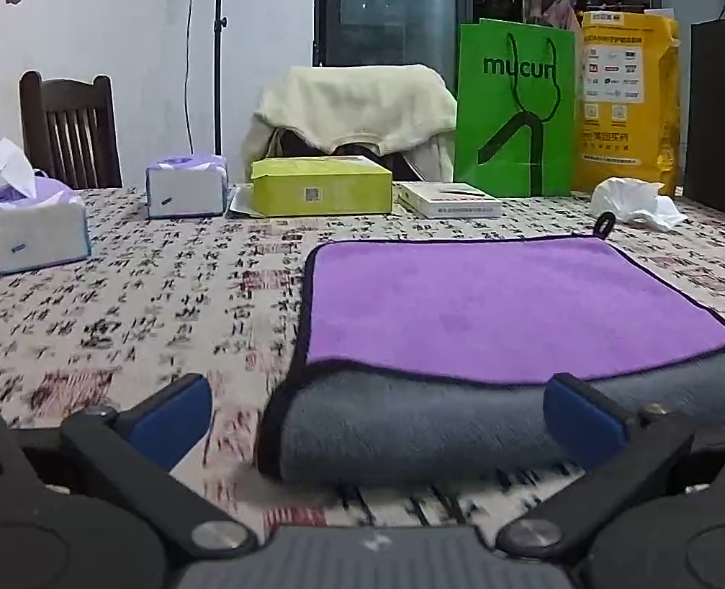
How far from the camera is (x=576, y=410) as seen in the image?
121 millimetres

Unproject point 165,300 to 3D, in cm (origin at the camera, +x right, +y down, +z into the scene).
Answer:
(-14.3, 0.6, 37.4)

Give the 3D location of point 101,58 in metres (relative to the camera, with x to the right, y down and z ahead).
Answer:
(-0.726, -0.630, 1.251)

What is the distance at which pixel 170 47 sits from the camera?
177.8 cm

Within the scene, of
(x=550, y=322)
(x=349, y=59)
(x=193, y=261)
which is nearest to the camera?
(x=550, y=322)

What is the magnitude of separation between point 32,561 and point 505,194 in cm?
81.1

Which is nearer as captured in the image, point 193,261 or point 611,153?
point 193,261

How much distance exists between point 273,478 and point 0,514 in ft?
0.460

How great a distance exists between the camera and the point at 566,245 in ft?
1.589

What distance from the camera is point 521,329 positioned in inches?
12.55

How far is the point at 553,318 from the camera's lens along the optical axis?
33.1 cm

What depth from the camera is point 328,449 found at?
0.613 feet

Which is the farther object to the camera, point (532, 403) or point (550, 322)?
point (550, 322)

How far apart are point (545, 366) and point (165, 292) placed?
27.5 centimetres

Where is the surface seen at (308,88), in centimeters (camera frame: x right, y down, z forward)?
(-16.5, -61.2, 151.7)

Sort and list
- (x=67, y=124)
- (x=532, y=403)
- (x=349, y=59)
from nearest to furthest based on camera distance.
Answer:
(x=532, y=403), (x=67, y=124), (x=349, y=59)

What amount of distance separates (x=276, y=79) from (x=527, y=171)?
1006 mm

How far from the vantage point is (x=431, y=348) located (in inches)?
11.66

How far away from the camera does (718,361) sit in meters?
0.237

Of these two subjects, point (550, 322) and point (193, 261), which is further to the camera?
point (193, 261)

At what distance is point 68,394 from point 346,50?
2203 mm

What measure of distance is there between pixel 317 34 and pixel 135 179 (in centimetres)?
104.0

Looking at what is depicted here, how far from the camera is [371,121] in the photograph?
1.554m
